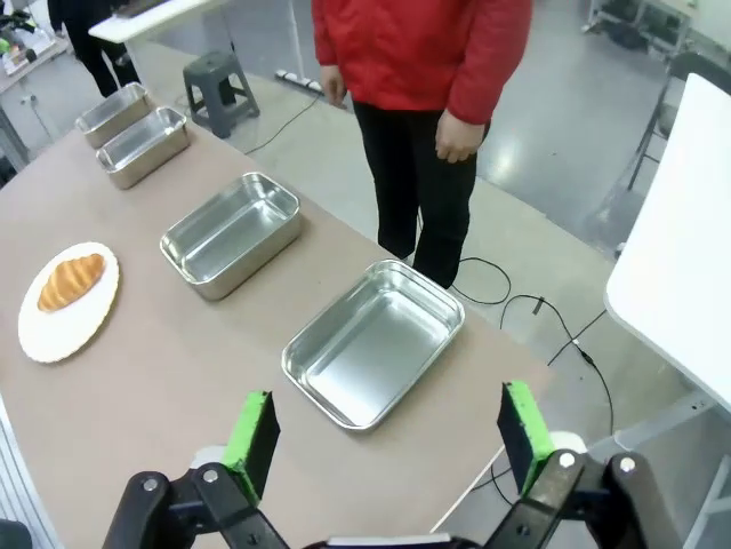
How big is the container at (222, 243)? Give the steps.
True span ≈ 19.2 cm
Edges: (181, 275), (287, 190)
Span in the image = √((287 − 181)² + (275 − 190)²) = 136 px
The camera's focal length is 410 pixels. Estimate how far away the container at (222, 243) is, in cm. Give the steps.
Depth = focal length × true span ÷ span in the image = 410 × 19.2 ÷ 136 = 57.9 cm
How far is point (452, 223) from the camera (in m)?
1.130
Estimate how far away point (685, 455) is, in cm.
106.4
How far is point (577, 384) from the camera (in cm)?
128.3
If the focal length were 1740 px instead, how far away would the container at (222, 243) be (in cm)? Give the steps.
Depth = focal length × true span ÷ span in the image = 1740 × 19.2 ÷ 136 = 245.6 cm
